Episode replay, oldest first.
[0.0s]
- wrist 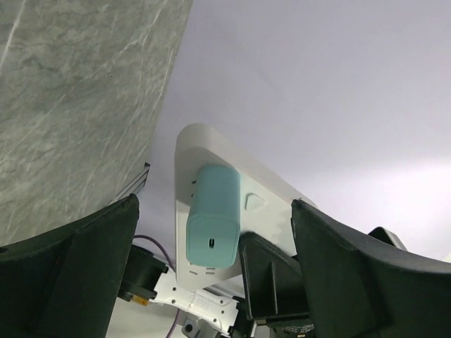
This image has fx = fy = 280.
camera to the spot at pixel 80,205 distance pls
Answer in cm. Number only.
43.3
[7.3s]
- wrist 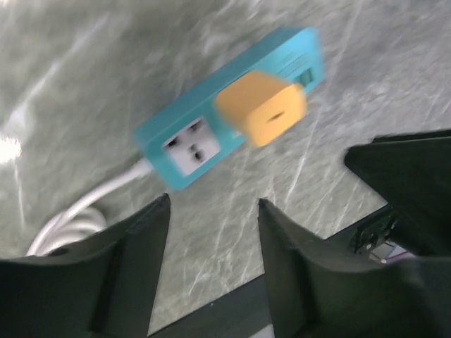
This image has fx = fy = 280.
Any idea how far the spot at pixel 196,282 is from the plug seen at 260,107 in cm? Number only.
22.9
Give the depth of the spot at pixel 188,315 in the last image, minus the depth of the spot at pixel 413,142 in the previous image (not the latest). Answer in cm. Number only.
-28.7
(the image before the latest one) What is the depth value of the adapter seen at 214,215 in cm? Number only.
13.9
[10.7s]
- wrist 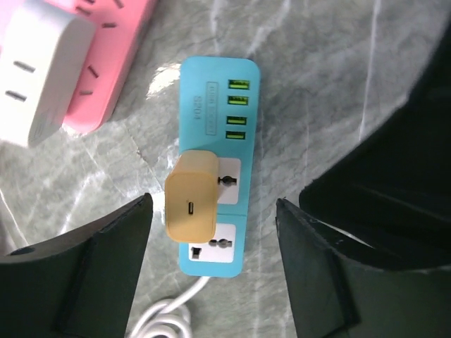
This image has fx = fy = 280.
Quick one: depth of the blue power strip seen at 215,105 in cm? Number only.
17.0
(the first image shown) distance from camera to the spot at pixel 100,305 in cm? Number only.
10.6
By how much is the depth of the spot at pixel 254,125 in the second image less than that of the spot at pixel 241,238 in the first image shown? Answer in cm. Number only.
3.8
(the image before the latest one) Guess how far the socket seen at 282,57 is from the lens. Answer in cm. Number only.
20.4
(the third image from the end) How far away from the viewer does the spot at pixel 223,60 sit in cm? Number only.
59.8
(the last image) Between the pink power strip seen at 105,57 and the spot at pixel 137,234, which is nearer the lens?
spot at pixel 137,234
